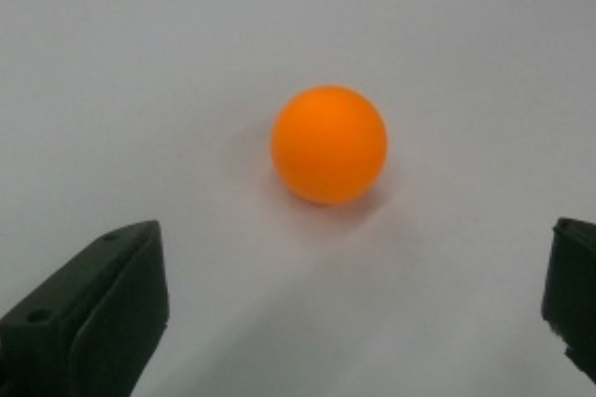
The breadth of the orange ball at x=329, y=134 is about 4 cm.
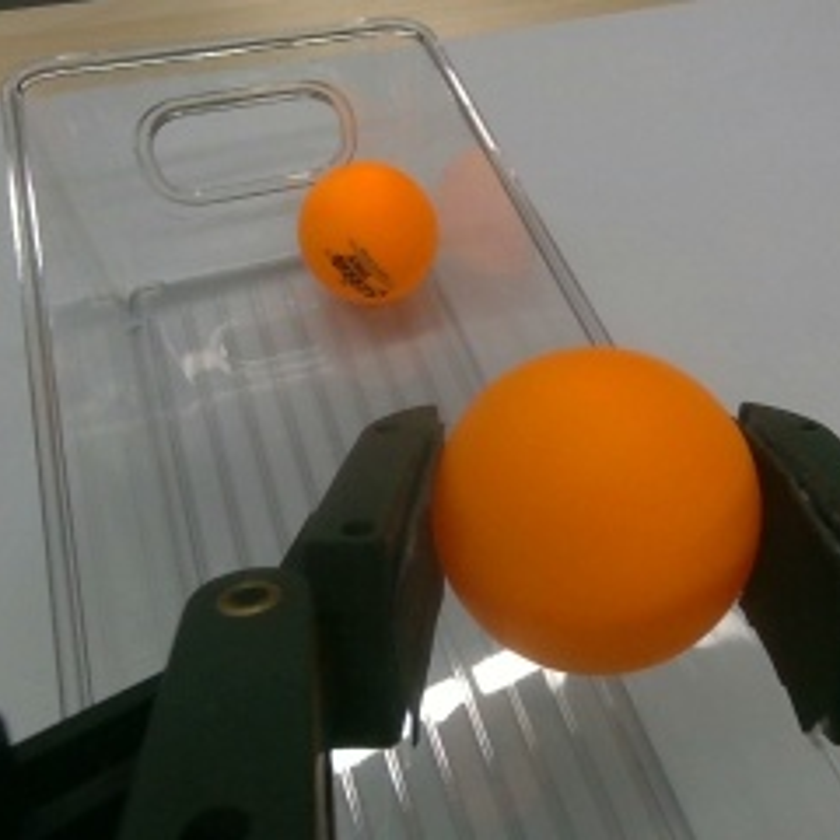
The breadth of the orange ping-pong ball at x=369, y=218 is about 4 cm.
